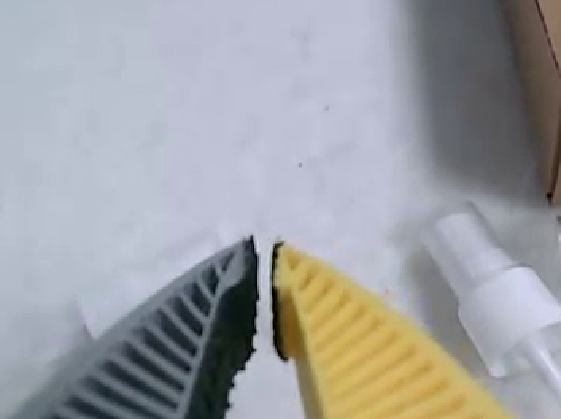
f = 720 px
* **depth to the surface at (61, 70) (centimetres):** 25.3
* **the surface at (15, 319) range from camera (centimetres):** 21.1
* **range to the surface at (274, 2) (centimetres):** 25.0
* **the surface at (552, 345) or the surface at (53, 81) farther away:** surface at (53, 81)
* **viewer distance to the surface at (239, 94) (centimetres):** 23.4
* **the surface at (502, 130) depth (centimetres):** 20.9
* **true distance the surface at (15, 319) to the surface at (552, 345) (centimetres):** 14.4
